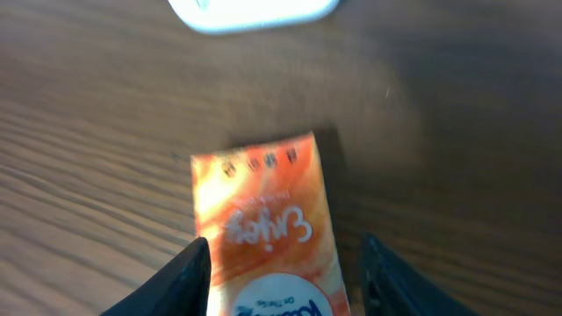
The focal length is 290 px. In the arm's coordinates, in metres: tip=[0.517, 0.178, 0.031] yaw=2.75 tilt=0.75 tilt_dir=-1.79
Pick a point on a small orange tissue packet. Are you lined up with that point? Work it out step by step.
Small orange tissue packet: at (262, 219)
Spot straight below the gripper: (278, 261)
Offset right in the image ≈ -0.005 m
Offset up in the image ≈ 0.014 m
Image right, in the arm's axes = (cos(yaw), sin(yaw)) = (cos(2.75), sin(2.75)) = (-0.924, 0.382)
Image up, in the arm's axes = (-sin(yaw), cos(yaw)) = (-0.382, -0.924)
Move = offset right × image right + offset up × image up = -0.005 × (-0.924, 0.382) + 0.014 × (-0.382, -0.924) = (-0.001, -0.015) m
Goal = tip + move = (0.517, 0.178) + (-0.001, -0.015) = (0.516, 0.163) m
Length of the move = √((-0.001)² + (-0.015)²) = 0.015 m
Lined up (within 0.02 m)? 0.015 < 0.02, so yes
